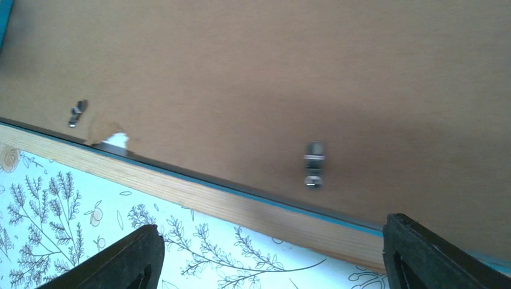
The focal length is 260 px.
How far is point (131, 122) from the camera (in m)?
0.183
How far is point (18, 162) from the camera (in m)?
0.222
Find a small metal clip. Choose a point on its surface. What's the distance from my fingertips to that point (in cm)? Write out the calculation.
Where the fingertips would meet: at (261, 238), depth ≈ 9.5 cm
Small metal clip: at (77, 111), depth ≈ 20.2 cm
Ahead = object depth − fingertip depth = 20.2 − 9.5 = 10.7 cm
Right of the fingertips ≈ -14.3 cm
Down from the fingertips ≈ -6.2 cm
Total distance = √(ahead² + right² + down²) = √(10.7² + (-14.3)² + (-6.2)²) = 18.9 cm
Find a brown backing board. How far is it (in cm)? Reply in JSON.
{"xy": [228, 80], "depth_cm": 16.0}
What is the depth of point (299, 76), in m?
0.146
